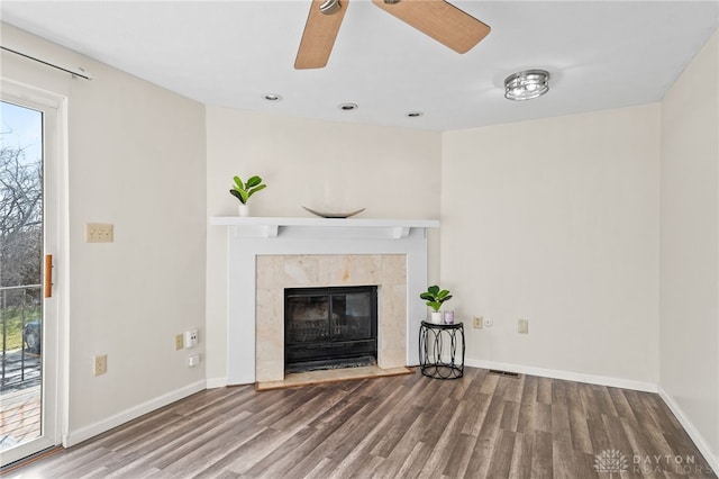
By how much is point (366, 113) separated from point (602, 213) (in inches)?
82.7

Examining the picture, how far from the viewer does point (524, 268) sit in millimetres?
3605

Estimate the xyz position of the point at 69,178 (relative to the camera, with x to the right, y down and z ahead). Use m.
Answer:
(-1.65, -0.35, 2.31)

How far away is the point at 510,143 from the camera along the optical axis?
12.0ft

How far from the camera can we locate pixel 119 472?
6.68ft

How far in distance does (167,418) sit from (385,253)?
210 cm

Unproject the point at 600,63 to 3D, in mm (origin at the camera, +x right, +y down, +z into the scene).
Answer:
(1439, -1050, 2426)

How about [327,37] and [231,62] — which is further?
[231,62]

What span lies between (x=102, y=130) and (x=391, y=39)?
5.96 ft

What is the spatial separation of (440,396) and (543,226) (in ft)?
5.55

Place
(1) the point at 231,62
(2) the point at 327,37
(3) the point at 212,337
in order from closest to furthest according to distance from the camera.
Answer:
(2) the point at 327,37
(1) the point at 231,62
(3) the point at 212,337

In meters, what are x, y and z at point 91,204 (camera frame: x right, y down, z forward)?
(-1.60, -0.21, 2.43)

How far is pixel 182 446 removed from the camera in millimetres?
2305

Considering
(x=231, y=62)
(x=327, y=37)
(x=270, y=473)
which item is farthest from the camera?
(x=231, y=62)

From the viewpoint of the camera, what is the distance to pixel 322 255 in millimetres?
3535

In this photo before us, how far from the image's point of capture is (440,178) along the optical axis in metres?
3.92

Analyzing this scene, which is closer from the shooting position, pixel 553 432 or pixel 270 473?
pixel 270 473

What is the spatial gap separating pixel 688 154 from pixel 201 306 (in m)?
3.51

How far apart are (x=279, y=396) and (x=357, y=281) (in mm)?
1154

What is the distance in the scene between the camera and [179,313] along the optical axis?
300 cm

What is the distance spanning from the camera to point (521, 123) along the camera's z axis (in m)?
3.60

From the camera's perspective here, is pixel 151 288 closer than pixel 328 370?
Yes

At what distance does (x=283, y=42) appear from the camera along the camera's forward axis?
2.20 m
